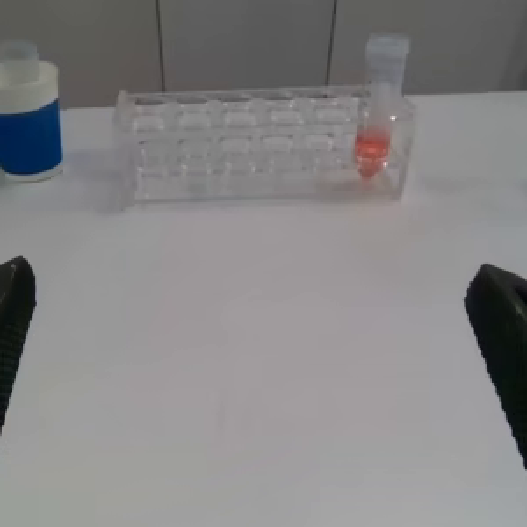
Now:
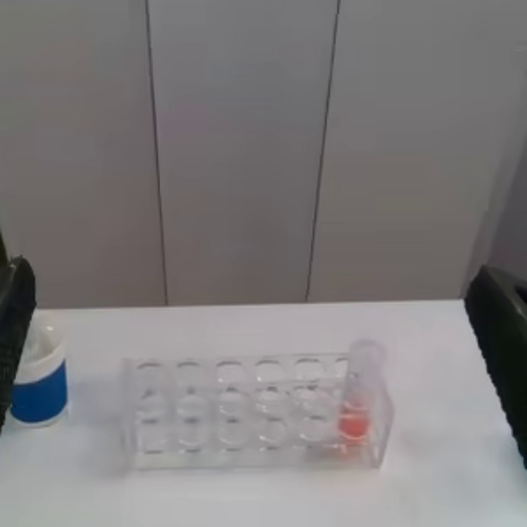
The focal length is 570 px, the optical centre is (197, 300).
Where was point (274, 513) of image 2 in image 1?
[285, 233]
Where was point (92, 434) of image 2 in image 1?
[88, 185]
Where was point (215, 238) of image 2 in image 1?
hidden
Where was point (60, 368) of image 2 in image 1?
[53, 107]
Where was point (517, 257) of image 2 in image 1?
out of view
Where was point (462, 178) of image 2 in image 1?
[483, 38]
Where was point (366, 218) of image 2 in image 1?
hidden
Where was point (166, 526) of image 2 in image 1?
[167, 243]
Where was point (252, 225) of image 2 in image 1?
hidden
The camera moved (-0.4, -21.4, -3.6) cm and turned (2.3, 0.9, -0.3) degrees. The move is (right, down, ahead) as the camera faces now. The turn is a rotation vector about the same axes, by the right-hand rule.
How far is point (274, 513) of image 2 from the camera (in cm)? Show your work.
Match in image 1: (285, 233)
Lens distortion: small
Without the rotation = (285, 233) rotated by (-2.3, -0.9, 0.3) degrees = (276, 257)
Disparity in y = 257 − 513 = -256 px
Pixels from centre = 257 − 300 = -43 px
Depth = (focal length × move down − pixels from centre × move ahead) / disparity = (570 × (-21.4) − (-43) × (-3.6)) / (-256) = (-12198 − 154.8) / (-256) = -12352.8 / (-256) = 48.3 cm
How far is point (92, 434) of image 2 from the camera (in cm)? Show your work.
Match in image 1: (88, 185)
Lens distortion: small
Without the rotation = (88, 185) rotated by (-2.3, -0.9, 0.3) degrees = (80, 208)
Disparity in y = 208 − 434 = -226 px
Pixels from centre = 208 − 300 = -92 px
Depth = (focal length × move down − pixels from centre × move ahead) / disparity = (570 × (-21.4) − (-92) × (-3.6)) / (-226) = (-12198 − 331.2) / (-226) = -12529.2 / (-226) = 55.4 cm
